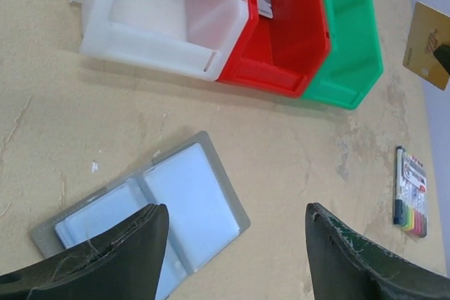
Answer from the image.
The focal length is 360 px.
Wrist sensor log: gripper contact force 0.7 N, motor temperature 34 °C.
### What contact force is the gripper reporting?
0.7 N

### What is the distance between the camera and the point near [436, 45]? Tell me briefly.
0.332 m or so.

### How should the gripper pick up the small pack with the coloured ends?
Grip it gently across its narrow sides so the contents aren't squashed or spilled.

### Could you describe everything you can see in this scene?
A beige, scuffed surface holds a row of white, red and green plastic bins along the top, and a flat grey-framed item with two pale panels sits at the lower left. At the right there is a small pack with coloured ends, and a gold-brown flat piece is partly in view at the upper right corner. Two black gripper fingers reach in from the bottom edge.

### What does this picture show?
It shows a robot gripper's view of a worn tabletop with some colourful plastic bins and a few flat items on it.

